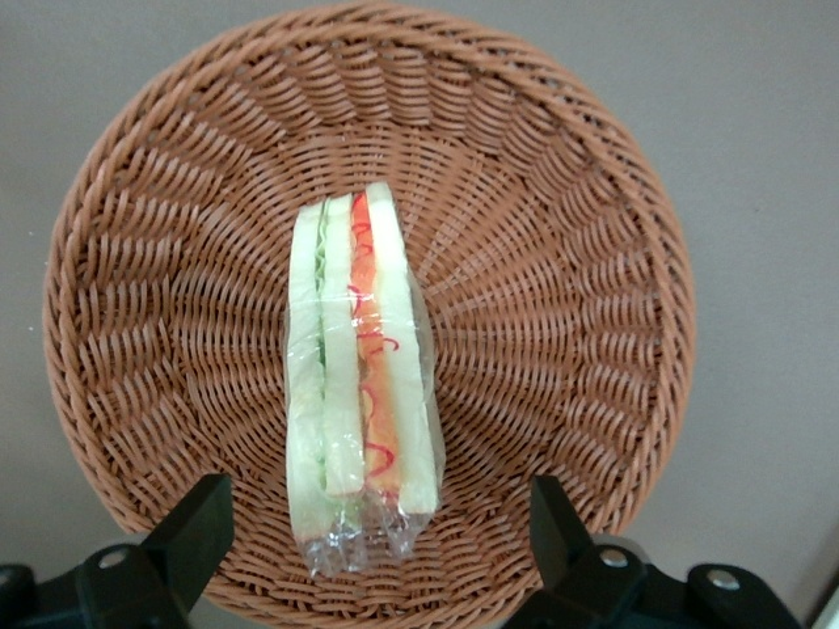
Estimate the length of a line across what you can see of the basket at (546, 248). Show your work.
Actual span ≈ 28.7 cm
Edge pixels: (45, 315), (692, 315)
Span in the image = 692 - 45 = 647 px
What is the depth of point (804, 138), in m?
0.267
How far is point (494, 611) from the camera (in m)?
0.244
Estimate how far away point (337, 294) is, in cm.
19.9
